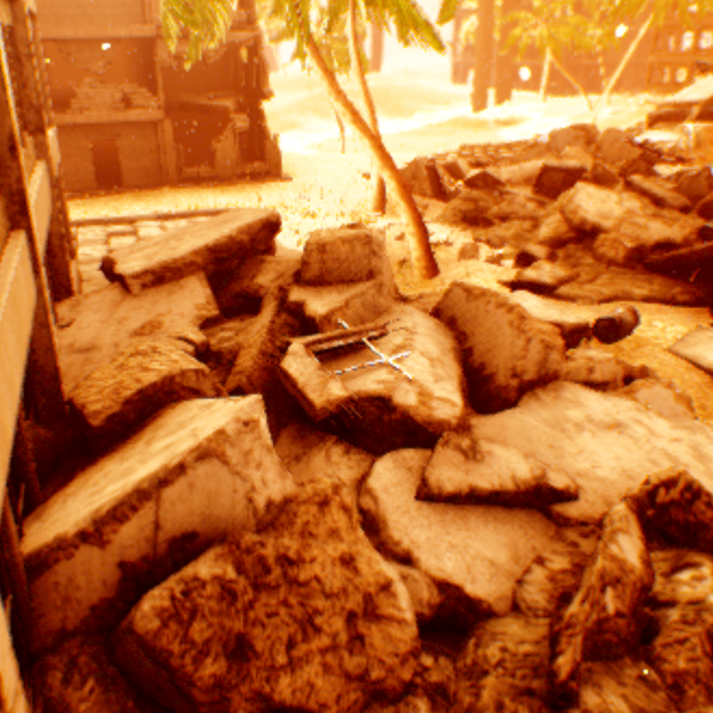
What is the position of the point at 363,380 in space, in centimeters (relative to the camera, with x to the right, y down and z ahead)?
(5, 26, 765)

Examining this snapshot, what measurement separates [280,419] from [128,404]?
188 cm

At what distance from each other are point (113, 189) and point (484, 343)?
2379cm

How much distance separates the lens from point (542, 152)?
2663 cm

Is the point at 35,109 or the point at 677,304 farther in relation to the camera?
the point at 677,304

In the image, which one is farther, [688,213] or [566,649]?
[688,213]

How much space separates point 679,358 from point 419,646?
9200 mm

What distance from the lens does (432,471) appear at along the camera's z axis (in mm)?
6471

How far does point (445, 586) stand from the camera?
19.3 feet

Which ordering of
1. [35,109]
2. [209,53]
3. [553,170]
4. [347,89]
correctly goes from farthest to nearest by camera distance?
[347,89]
[209,53]
[553,170]
[35,109]

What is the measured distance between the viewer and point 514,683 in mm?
5066

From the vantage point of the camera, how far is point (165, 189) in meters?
29.1

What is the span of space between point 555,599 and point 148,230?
57.8 feet

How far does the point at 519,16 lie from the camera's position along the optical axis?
60923 mm

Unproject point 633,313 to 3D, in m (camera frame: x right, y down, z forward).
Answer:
(5.05, -0.81, 13.09)

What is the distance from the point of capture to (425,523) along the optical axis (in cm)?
621

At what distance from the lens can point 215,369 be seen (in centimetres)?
879

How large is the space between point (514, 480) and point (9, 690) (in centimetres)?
498

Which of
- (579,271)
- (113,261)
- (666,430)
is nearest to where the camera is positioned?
(666,430)

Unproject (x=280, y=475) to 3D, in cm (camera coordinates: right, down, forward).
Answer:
(-58, 88, 512)

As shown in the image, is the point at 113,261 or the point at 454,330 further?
the point at 113,261

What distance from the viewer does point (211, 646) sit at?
4529 mm

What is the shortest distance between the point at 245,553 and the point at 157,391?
228 cm
